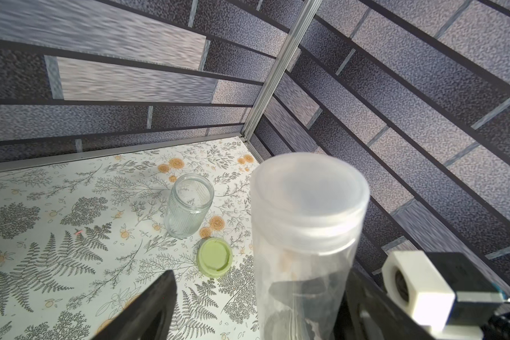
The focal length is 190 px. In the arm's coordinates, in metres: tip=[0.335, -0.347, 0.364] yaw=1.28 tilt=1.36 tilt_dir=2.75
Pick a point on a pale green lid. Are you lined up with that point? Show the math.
Pale green lid: at (215, 255)
Where the gripper would land if lowered straight down: below the picture
Error right in the picture ≈ 0.051 m
Error up in the picture ≈ 0.171 m
Picture right, in the arm's axes = (cos(yaw), sin(yaw)) = (cos(1.28), sin(1.28)) = (0.287, 0.958)
Picture up, in the arm's axes = (-sin(yaw), cos(yaw)) = (-0.958, 0.287)
Move = error right · picture right + error up · picture up = 0.051 · (0.287, 0.958) + 0.171 · (-0.958, 0.287) = (-0.149, 0.098) m
Target = tip + move = (0.335, -0.347) + (-0.149, 0.098) = (0.186, -0.249) m
Length of the move = √((-0.149)² + 0.098²) = 0.178 m
Lined up (within 0.02 m)? 0.178 ≥ 0.02, so no
